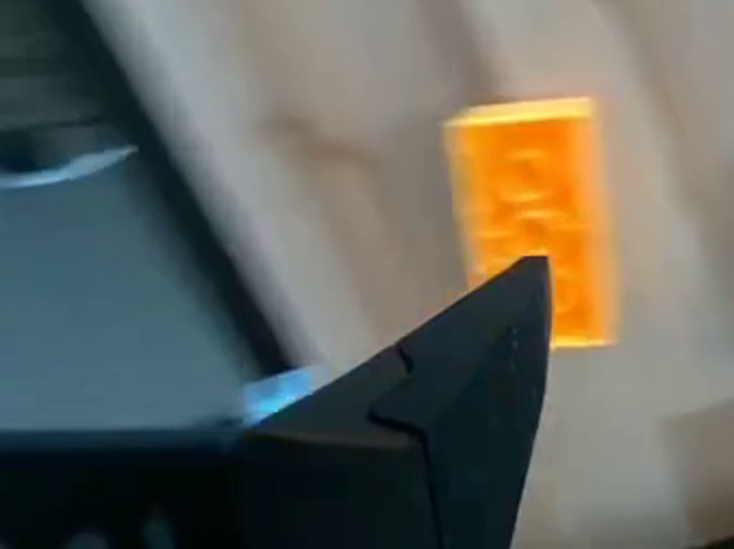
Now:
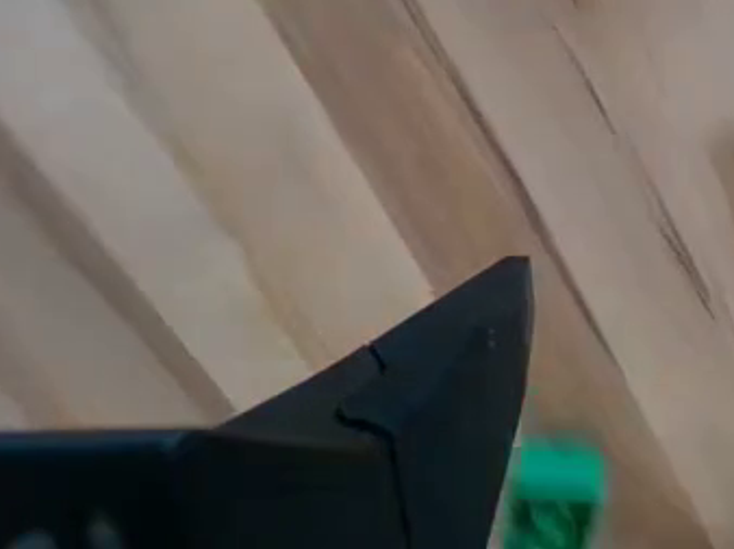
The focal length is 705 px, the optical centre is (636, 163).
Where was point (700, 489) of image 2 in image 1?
out of view
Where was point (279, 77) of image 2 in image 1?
out of view
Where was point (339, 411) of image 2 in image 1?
on the gripper
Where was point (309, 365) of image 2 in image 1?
out of view
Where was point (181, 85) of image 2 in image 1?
out of view
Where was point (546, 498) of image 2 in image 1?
out of view
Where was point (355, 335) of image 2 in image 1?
out of view
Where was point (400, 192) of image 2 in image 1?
out of view
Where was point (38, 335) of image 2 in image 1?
out of view
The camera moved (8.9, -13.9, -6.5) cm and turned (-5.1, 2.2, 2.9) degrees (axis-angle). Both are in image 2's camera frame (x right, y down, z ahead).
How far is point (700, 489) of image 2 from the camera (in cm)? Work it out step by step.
Match in image 1: out of view, so can't triangulate
Depth by eye ~ 27.2 cm
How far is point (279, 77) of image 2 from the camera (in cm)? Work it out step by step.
Match in image 1: out of view, so can't triangulate
Depth by eye ~ 20.4 cm
